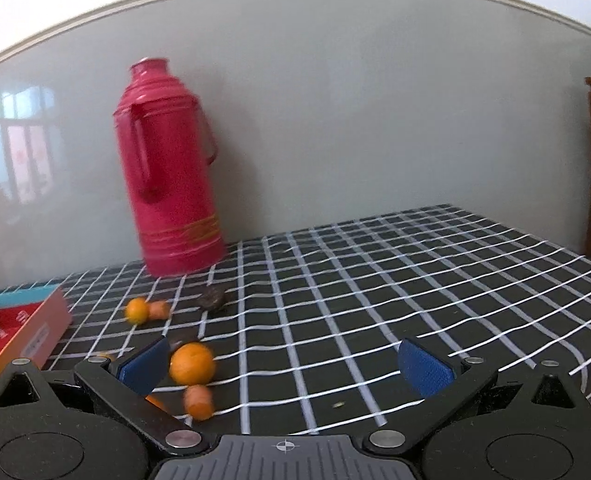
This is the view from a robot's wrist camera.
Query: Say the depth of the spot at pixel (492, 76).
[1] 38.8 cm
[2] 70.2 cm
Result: 2
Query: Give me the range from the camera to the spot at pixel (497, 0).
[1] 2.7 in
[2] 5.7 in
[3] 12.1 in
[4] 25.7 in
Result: 4
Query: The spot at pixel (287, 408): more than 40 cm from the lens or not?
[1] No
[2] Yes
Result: 1
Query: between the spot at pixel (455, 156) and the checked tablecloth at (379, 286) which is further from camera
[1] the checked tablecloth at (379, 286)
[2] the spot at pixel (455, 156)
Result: 2
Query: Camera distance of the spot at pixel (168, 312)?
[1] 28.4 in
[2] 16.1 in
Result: 2
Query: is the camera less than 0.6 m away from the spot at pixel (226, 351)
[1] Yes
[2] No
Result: 1
